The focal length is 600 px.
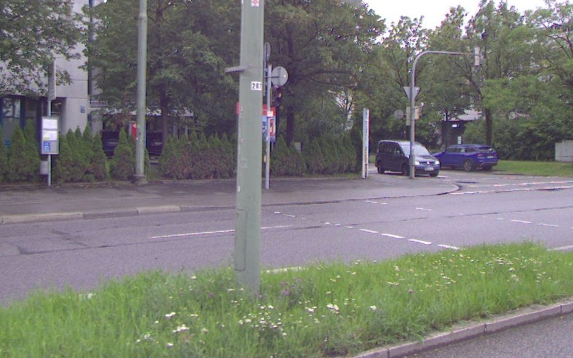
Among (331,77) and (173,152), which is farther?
(331,77)

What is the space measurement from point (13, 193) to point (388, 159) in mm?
22779

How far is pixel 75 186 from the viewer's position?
16.9m

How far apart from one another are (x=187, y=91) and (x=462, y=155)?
2410 cm

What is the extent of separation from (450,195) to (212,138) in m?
7.94

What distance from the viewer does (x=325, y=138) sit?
966 inches

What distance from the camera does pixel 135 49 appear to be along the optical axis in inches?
727

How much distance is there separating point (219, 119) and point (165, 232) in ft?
49.9

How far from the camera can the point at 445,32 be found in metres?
44.0

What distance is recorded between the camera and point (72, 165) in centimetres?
1760

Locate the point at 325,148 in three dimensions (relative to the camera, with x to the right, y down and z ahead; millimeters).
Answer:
(1488, -1209, 24264)

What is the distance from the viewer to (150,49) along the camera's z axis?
65.6ft

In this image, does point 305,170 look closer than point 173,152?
No

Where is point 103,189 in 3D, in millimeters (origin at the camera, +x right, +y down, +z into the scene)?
(-5125, 273, 16414)

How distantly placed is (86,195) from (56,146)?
10.1ft

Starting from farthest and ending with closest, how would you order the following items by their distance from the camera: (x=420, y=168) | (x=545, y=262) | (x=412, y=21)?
1. (x=412, y=21)
2. (x=420, y=168)
3. (x=545, y=262)

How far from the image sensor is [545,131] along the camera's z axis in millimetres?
50847

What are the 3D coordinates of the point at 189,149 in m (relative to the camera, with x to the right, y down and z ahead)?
(-3.32, -0.96, 20.09)

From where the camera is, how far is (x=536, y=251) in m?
7.24

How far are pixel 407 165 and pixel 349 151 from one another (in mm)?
4022

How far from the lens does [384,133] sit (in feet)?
217

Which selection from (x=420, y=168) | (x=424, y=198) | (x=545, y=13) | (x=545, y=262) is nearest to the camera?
(x=545, y=262)

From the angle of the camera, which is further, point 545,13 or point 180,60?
point 545,13
